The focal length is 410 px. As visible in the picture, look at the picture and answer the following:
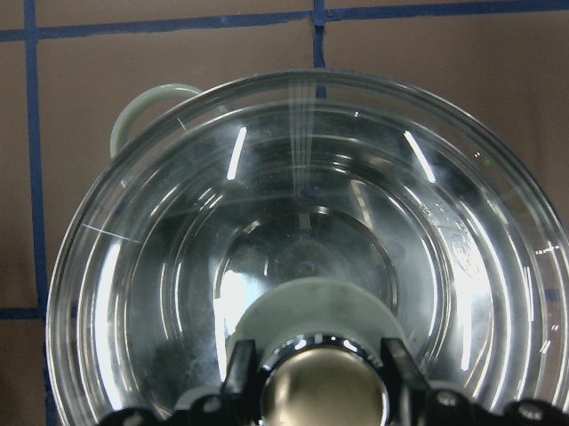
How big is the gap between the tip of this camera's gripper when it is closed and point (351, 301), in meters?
0.028

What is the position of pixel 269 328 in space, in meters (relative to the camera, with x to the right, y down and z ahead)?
(-0.007, 0.044, 0.153)

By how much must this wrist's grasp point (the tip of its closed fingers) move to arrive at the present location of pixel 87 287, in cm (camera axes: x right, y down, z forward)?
(-10.9, -2.3, 3.9)

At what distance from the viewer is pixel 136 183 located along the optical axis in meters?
0.204

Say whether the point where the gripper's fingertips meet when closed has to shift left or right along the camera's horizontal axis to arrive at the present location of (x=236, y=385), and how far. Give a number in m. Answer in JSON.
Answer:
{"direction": "left", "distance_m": 0.027}

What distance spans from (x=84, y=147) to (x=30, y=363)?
0.190 metres

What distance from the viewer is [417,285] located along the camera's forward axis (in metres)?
0.288

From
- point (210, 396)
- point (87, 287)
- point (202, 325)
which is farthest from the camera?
point (202, 325)

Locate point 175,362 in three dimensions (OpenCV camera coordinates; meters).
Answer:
(-0.070, 0.094, 0.252)

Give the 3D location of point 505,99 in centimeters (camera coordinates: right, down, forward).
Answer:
(17.5, -9.0, 33.3)

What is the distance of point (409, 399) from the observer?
0.387 ft

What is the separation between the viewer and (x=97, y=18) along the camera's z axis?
0.343 metres

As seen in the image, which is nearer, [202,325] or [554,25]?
[202,325]

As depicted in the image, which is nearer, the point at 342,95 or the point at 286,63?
the point at 342,95

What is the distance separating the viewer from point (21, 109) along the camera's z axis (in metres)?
0.346

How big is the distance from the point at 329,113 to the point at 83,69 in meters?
0.242

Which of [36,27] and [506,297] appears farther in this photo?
[36,27]

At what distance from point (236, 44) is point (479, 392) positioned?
11.93 inches

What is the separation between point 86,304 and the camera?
0.199 metres

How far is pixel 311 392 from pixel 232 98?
13.8cm

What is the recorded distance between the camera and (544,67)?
332mm

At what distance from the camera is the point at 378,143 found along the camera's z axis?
0.744 ft

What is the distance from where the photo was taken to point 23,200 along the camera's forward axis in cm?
34.7

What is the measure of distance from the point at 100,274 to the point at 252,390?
11.0 centimetres

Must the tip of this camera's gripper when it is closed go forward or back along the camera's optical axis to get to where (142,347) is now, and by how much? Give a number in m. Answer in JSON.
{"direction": "forward", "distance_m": 0.069}

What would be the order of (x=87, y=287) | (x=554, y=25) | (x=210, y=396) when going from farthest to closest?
(x=554, y=25)
(x=87, y=287)
(x=210, y=396)

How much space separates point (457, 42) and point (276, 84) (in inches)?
8.23
